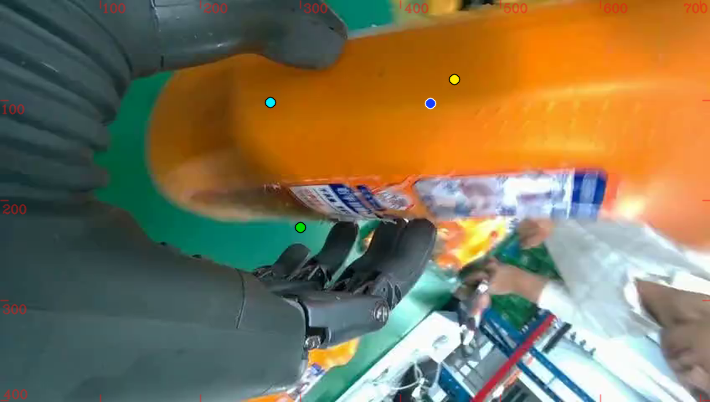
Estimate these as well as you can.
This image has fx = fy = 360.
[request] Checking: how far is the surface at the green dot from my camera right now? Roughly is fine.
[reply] 34 cm
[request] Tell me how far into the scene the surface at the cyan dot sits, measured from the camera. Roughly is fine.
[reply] 13 cm
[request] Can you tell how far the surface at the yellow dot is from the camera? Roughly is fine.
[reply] 11 cm
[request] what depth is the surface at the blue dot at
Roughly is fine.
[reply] 11 cm
